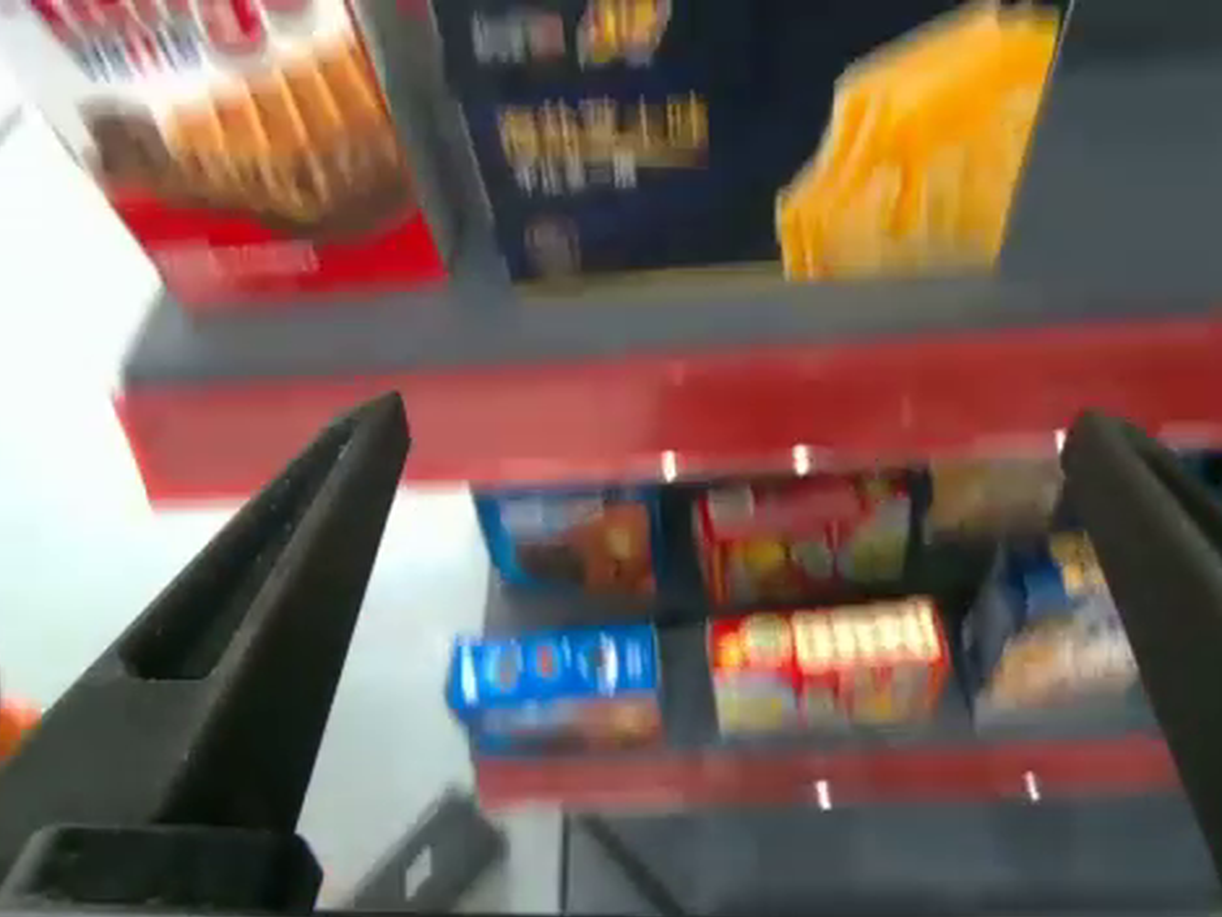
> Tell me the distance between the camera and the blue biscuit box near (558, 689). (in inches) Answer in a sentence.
The camera sees the blue biscuit box near (558, 689) at a depth of 20 in.
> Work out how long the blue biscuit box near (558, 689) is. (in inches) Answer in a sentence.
At full length, the blue biscuit box near (558, 689) measures close to 5 in.
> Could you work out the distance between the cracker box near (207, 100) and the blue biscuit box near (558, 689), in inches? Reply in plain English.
Straight-line distance, the cracker box near (207, 100) to the blue biscuit box near (558, 689): 14 in.
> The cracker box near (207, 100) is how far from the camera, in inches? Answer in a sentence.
The z-distance from the camera to the cracker box near (207, 100) is 9 in.
